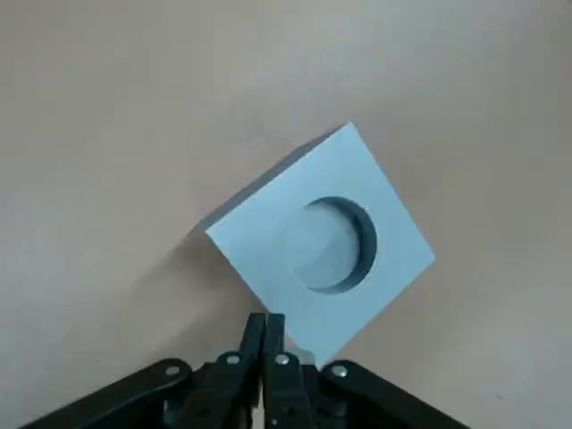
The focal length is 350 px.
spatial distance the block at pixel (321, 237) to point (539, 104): 26.3 cm
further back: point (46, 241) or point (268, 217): point (46, 241)
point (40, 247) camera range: 20.8 cm
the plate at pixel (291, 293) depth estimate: no plate visible
